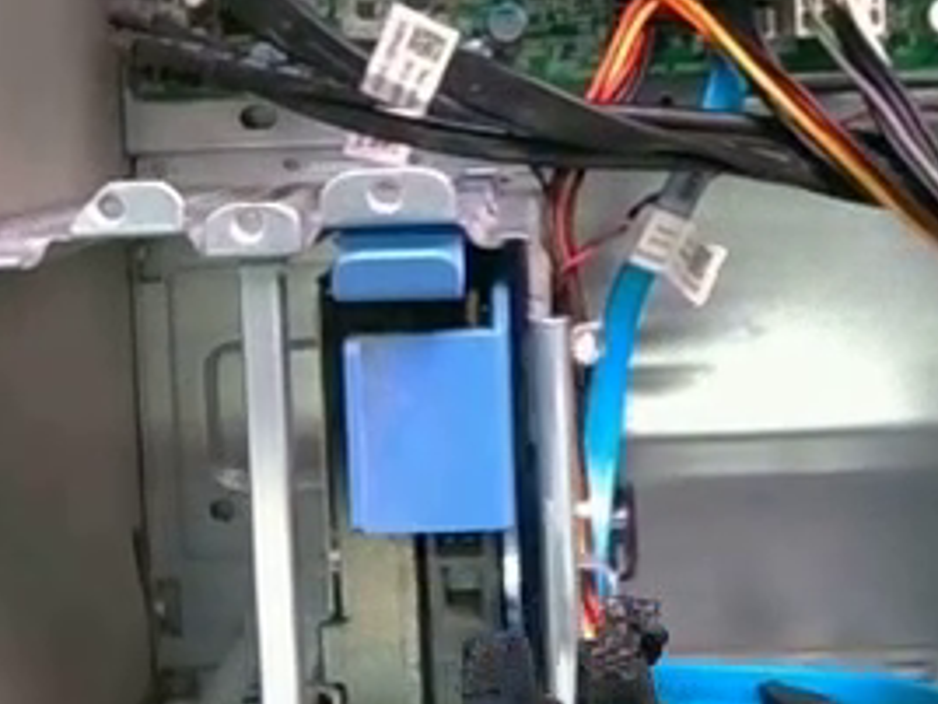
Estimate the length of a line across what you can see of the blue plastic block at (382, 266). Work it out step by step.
Physical size ≈ 1.6 cm
Edge pixels: (334, 266), (463, 266)
Size in pixels = 463 - 334 = 129 px
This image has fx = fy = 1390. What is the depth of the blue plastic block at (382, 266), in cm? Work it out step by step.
Distance = focal length · physical size / size in pixels = 1390 · 1.6 / 129 = 17.2 cm
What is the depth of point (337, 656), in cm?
18.6
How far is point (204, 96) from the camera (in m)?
0.326
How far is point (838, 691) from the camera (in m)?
0.201
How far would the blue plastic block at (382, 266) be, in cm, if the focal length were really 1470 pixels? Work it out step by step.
Distance = focal length · physical size / size in pixels = 1470 · 1.6 / 129 = 18.2 cm
